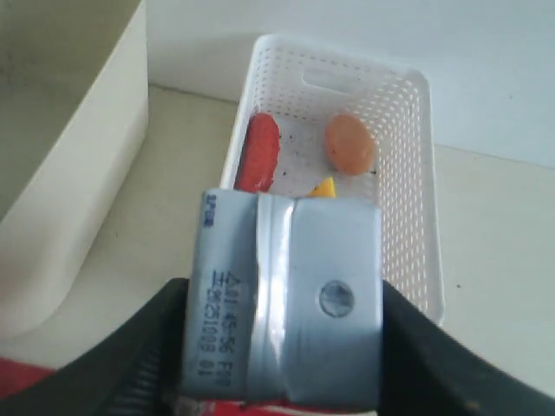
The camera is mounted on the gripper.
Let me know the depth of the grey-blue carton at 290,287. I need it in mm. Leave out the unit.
90

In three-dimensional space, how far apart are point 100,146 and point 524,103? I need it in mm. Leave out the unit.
339

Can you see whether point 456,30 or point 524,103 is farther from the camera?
point 524,103

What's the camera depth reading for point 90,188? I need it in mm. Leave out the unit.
274

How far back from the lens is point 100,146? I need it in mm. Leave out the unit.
265

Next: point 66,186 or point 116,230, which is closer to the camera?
point 66,186

